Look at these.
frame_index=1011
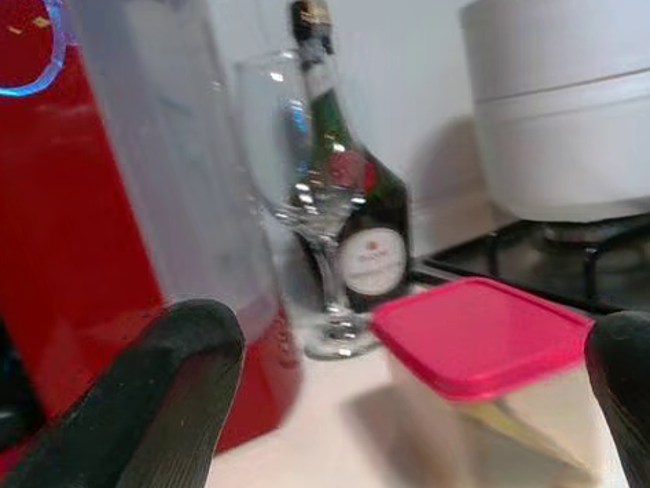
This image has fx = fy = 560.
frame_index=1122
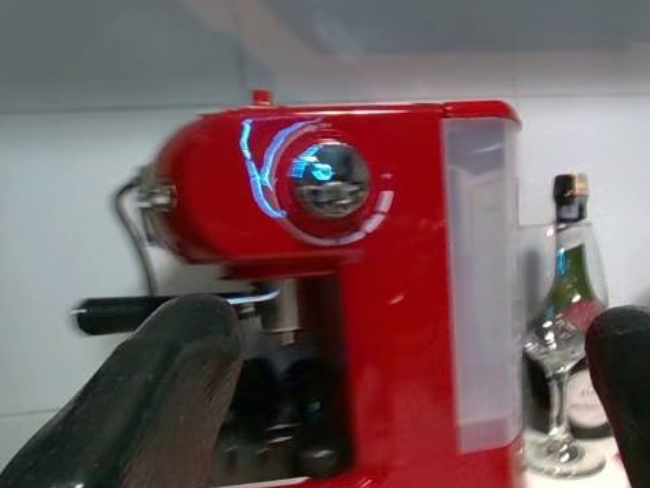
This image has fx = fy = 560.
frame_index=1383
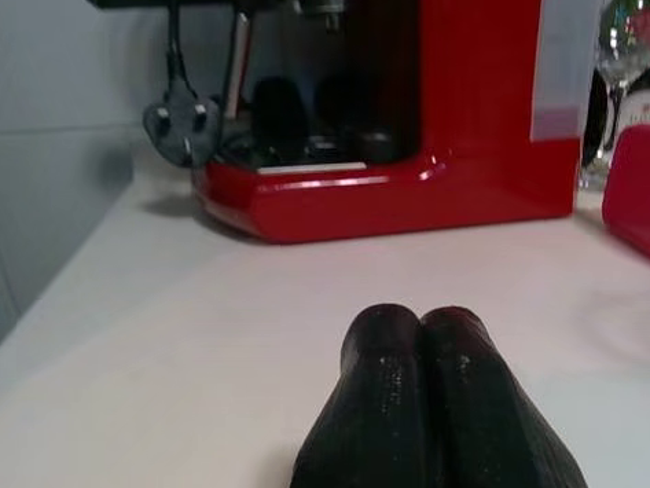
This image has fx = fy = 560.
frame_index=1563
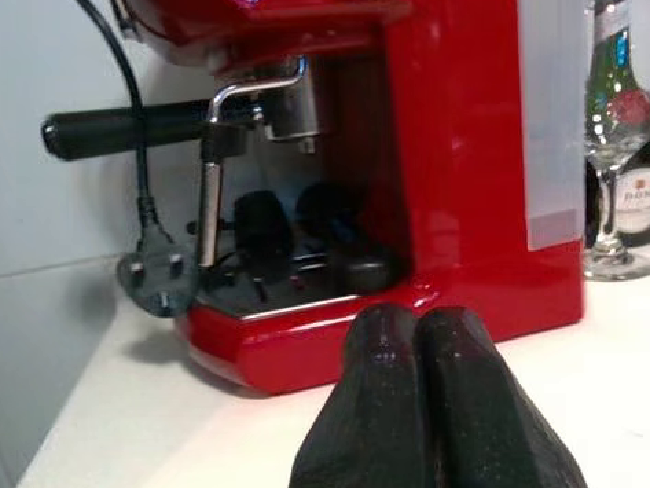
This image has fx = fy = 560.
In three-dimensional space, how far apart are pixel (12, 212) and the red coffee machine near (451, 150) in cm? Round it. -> 37 cm
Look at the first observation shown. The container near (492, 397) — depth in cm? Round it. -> 17 cm
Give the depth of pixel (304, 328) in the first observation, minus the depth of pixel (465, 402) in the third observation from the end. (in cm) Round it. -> 7 cm
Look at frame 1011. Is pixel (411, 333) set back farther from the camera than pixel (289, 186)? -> no
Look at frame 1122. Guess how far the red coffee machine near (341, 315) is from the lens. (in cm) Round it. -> 35 cm
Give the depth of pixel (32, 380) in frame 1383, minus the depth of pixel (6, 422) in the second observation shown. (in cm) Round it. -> -32 cm
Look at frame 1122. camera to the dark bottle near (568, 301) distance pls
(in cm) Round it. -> 47 cm
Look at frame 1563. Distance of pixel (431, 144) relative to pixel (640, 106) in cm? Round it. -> 22 cm
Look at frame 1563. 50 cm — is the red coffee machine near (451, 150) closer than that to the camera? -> yes
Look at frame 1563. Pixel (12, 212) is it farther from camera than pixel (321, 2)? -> yes
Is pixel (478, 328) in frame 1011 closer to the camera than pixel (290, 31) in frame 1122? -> yes
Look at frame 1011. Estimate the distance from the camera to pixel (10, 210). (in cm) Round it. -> 24 cm
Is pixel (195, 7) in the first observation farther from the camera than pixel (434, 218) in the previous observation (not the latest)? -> no
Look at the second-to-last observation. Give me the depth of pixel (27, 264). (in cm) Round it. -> 55 cm
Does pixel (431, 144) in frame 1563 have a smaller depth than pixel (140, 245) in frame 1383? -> yes
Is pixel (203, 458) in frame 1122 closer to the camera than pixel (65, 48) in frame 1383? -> yes
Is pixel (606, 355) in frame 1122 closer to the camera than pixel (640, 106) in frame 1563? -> yes
